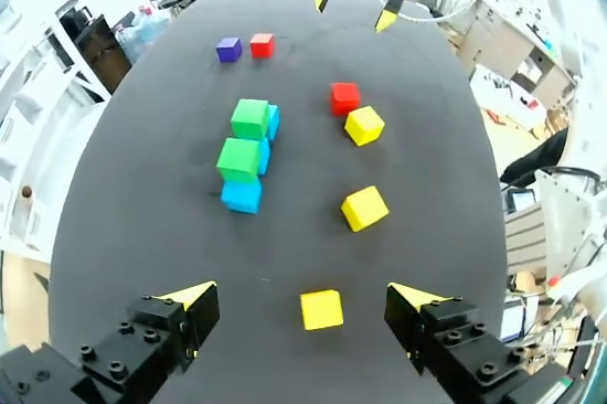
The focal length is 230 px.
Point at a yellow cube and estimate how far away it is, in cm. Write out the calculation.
Location: (364, 208)
Edge pixels: (355, 192), (371, 223)
Span in the image = √((371 - 355)² + (223 - 192)²) = 35 px
Physical span ≈ 3.3 cm
Distance from the camera = focal length · physical span / span in the image = 230 · 3.3 / 35 = 21.7 cm
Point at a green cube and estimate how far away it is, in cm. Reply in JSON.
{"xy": [237, 163], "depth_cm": 18.9}
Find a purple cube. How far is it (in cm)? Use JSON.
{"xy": [230, 46], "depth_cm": 29.1}
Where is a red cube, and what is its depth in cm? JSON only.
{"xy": [345, 97], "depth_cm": 25.4}
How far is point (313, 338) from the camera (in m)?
0.197
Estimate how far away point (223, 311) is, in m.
0.204
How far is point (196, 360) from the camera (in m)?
0.184
